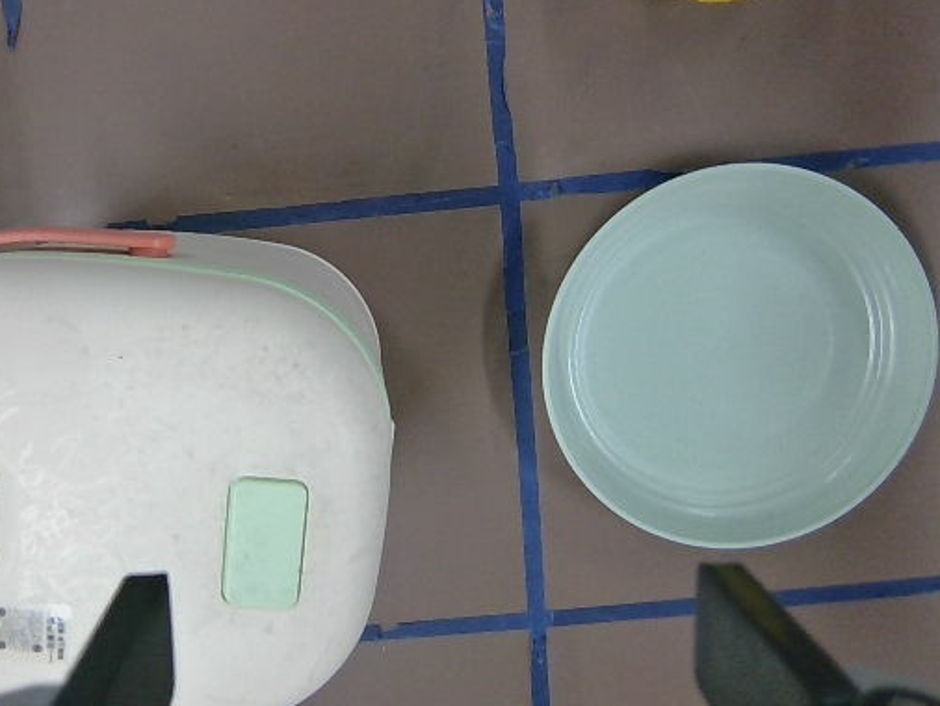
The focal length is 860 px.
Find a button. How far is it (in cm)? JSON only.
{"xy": [264, 541], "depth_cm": 28.5}
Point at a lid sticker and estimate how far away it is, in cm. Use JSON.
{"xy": [25, 634], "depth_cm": 29.0}
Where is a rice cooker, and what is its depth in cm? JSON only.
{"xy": [117, 443], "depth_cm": 28.1}
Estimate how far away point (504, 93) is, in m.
0.44
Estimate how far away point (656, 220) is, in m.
0.44
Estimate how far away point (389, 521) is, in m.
0.48
